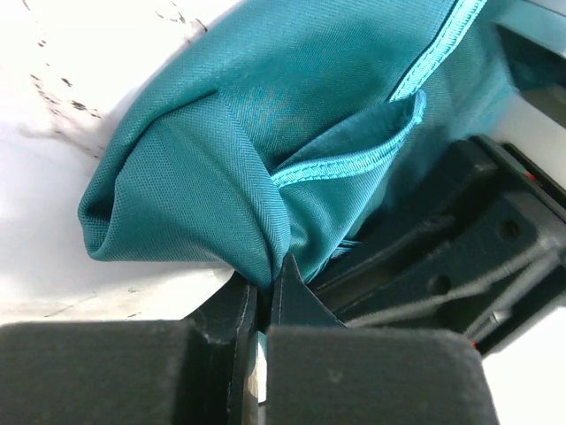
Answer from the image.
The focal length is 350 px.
which is deeper the surface at <546, 67> or the surface at <90, 81> the surface at <546, 67>
For this image, determine the depth of the surface at <217, 174>. (in centimeters) 9.6 cm
So is the surface at <416, 374> further from the camera than 2 cm, would you say? yes
